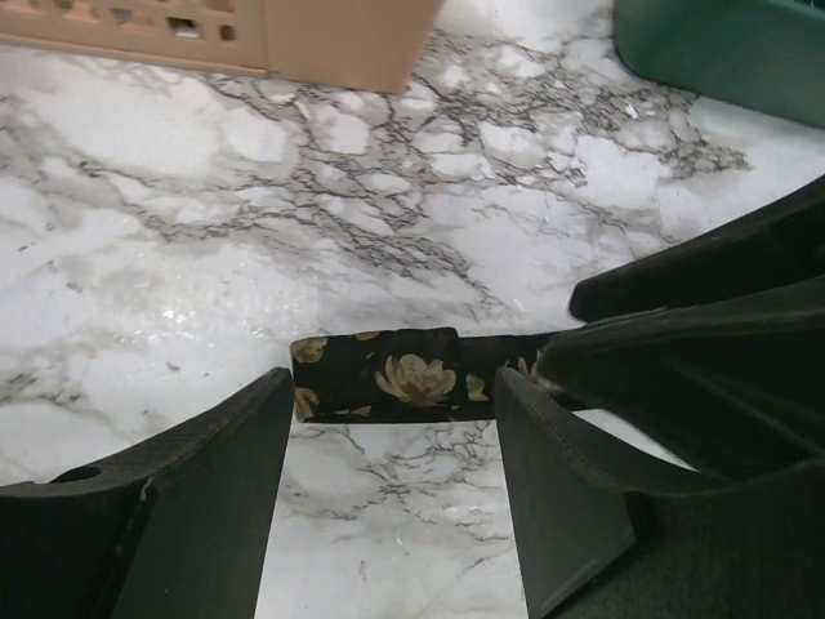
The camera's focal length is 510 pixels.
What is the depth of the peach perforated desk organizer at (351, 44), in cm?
22.6
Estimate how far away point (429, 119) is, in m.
0.268
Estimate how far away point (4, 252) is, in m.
0.214
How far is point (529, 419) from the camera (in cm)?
10.6
